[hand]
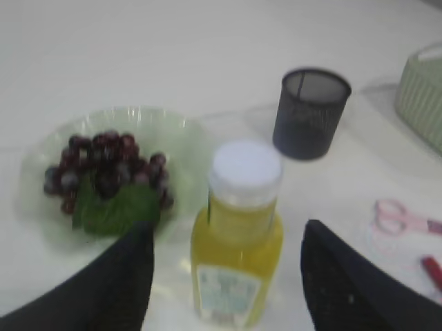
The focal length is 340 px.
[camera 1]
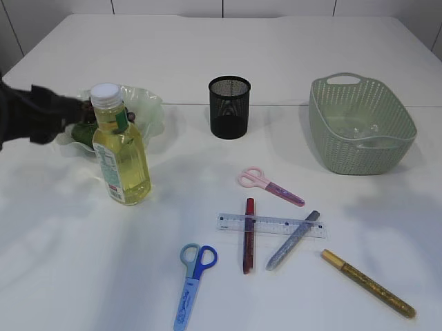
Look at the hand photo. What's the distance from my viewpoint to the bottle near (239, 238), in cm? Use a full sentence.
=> The bottle near (239, 238) appears at a camera distance of 19.8 cm.
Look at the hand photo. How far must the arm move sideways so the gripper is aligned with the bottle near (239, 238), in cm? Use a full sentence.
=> To be in line with the bottle near (239, 238), the fingertips should slide 0.8 cm right.
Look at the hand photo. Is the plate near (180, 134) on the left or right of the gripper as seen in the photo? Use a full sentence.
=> Aligning the TCP with the plate near (180, 134) requires a shift to the left.
